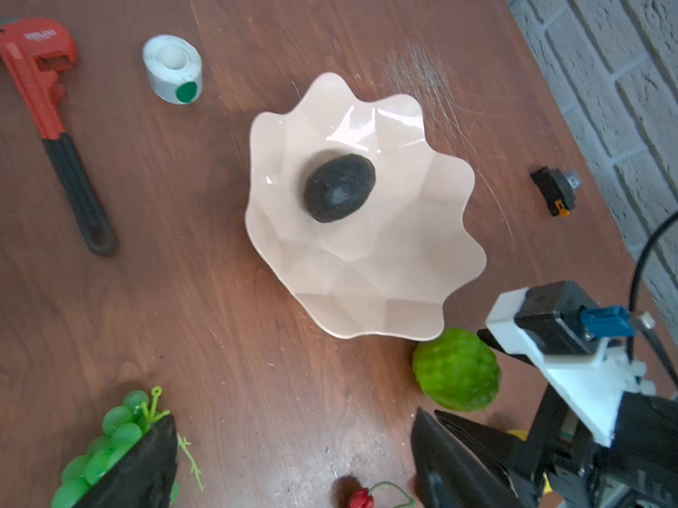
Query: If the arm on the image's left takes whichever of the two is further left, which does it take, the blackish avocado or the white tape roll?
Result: the white tape roll
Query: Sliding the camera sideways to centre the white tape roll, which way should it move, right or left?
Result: left
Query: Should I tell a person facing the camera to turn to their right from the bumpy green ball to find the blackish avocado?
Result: yes
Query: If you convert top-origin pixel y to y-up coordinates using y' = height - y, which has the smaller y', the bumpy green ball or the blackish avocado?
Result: the bumpy green ball
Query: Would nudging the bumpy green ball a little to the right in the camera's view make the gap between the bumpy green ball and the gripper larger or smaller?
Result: larger
